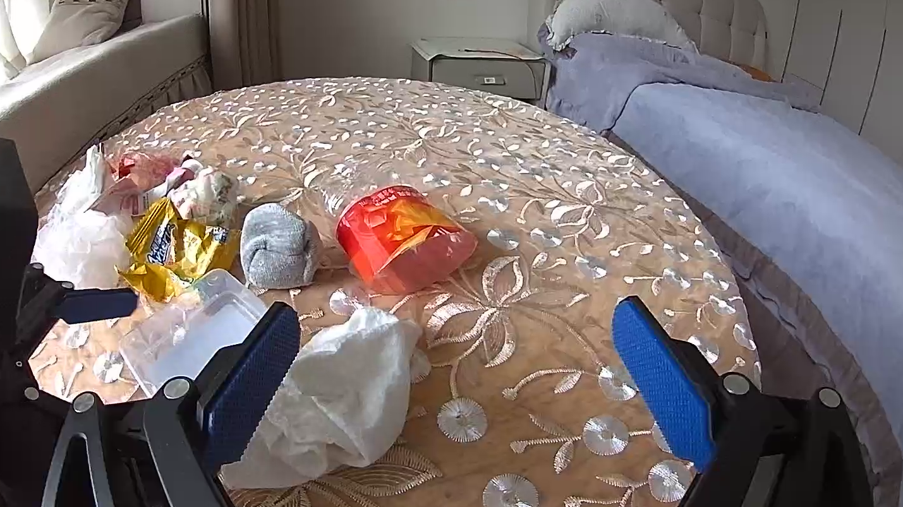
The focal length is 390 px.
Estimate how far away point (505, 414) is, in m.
0.17
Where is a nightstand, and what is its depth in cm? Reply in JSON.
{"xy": [486, 64], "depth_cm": 134.5}
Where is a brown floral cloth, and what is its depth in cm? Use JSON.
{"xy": [574, 224], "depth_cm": 31.2}
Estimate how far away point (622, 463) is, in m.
0.14
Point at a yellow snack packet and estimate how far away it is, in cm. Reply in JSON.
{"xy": [174, 250], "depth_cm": 21.7}
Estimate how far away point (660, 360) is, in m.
0.08
